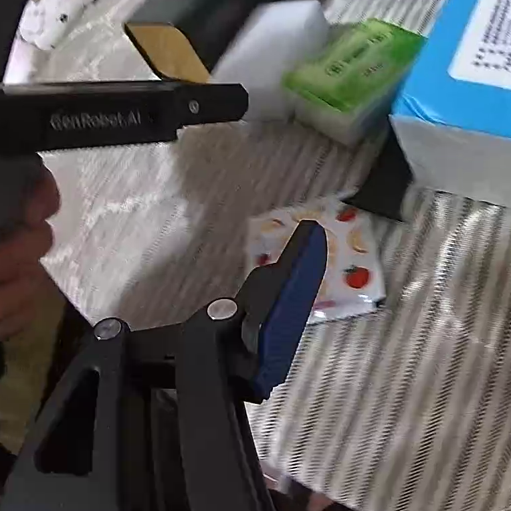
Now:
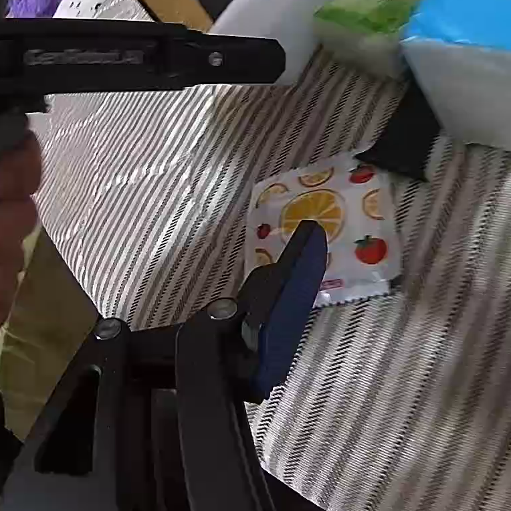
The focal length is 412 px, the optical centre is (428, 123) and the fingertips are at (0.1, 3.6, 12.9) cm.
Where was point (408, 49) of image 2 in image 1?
[395, 122]
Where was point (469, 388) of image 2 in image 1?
[441, 390]
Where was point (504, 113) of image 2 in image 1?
[467, 170]
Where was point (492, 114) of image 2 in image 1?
[457, 170]
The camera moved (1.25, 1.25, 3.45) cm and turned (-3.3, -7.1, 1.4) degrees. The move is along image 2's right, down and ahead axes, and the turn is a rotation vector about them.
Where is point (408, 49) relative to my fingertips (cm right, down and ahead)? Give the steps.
Same point in image 1: (395, 122)
Lens distortion: small
Corrected for the turn = (395, 122) rotated by (3.3, 7.1, -1.4) degrees = (446, 98)
Parallax in y = 98 - 49 = 49 px
Pixels from centre = 98 - 123 = -25 px
Depth = (focal length × move down - pixels from centre × move ahead) / parallax = (412 × 1.25 - (-25) × 3.45) / 49 = (515 - (-86.25)) / 49 = 601.25 / 49 = 12.3 cm
Right of the camera = (x - centre x) × depth / focal length = (408 - 428) × 12.3 / 412 = -0.6 cm
Down from the camera = (y - centre y) × depth / focal length = (49 - 123) × 12.3 / 412 = -2.2 cm
Offset = (right, down, depth) - fingertips = (-0.6, -2.2, 12.3) - (0.1, 3.6, 12.9) = (-0.7, -5.8, -0.6) cm
Between the fingers? no
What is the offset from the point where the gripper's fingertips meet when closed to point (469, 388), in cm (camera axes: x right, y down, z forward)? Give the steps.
Same point in image 1: (441, 390)
Lens distortion: too large to triangulate
Estimated depth ≈ 11.1 cm
Right of the camera ≈ 1.3 cm
Down from the camera ≈ 8.4 cm
Offset = (right, down, depth) - fingertips = (1.3, 8.4, 11.1) - (0.1, 3.6, 12.9) = (1.2, 4.8, -1.8) cm
Between the fingers? no
